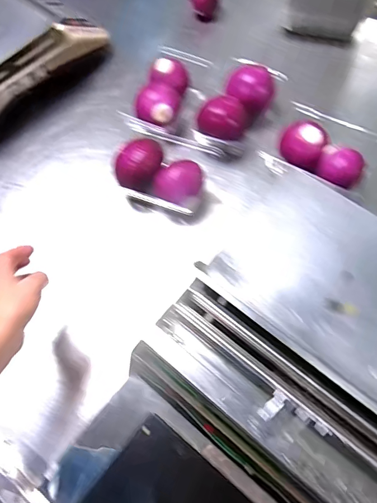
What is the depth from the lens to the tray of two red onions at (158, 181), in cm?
60.7
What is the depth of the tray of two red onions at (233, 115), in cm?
66.4
